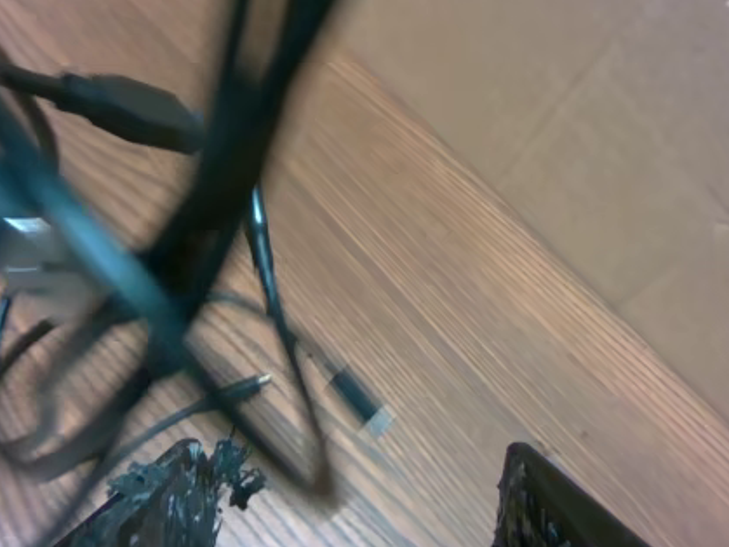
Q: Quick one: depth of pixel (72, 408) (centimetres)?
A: 28.8 centimetres
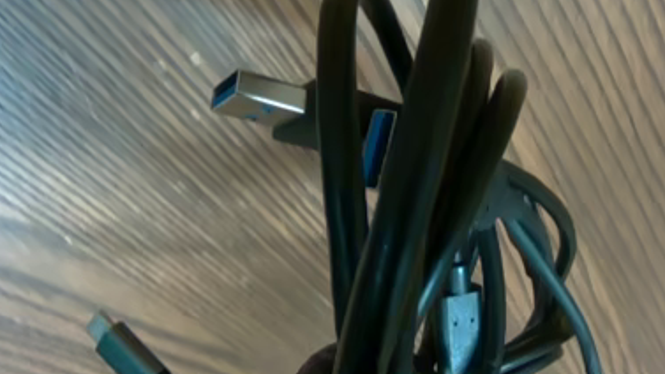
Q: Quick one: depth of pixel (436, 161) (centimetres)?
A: 7.4 centimetres
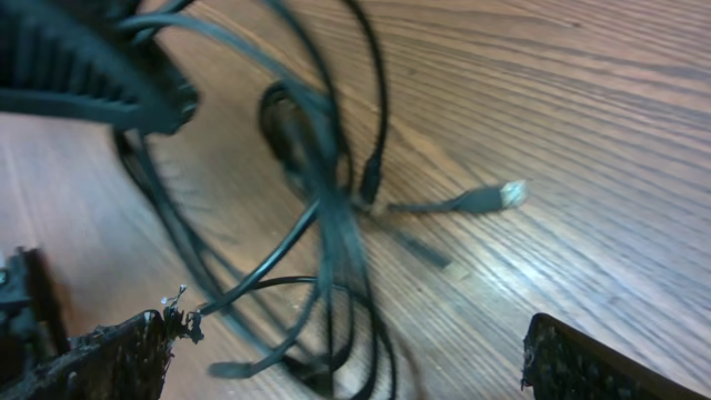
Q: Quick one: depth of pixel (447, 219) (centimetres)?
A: 24.5 centimetres
